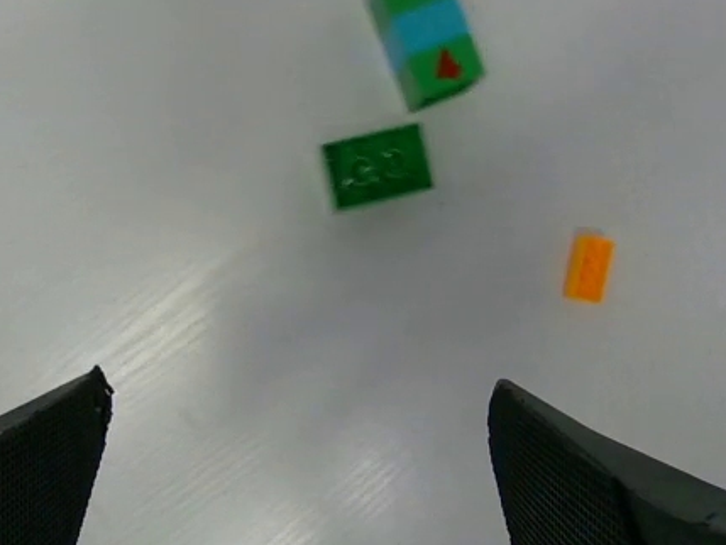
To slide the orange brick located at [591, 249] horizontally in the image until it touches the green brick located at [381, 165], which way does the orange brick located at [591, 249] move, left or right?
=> Left.
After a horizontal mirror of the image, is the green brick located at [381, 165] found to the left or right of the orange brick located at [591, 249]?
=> Right.
